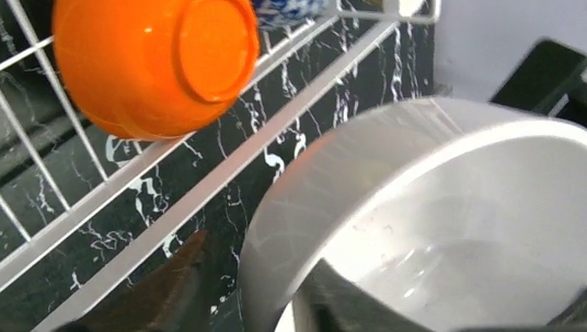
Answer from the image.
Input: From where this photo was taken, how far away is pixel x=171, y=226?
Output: Roughly 23.1 cm.
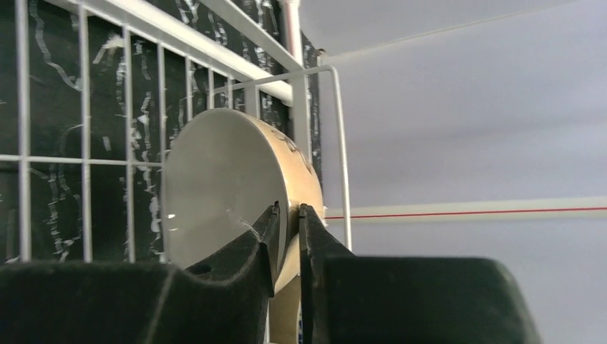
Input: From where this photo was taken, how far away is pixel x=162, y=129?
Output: Roughly 26.3 cm.
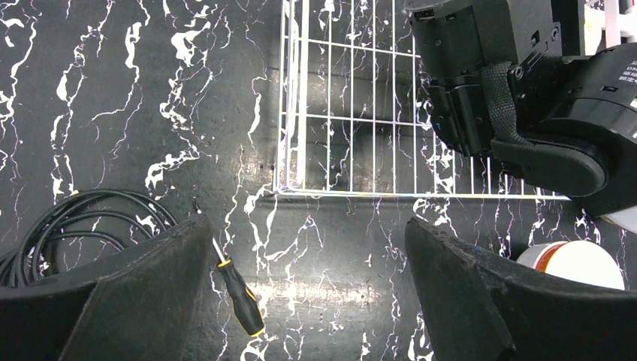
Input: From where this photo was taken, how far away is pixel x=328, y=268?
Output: Roughly 38.7 cm.
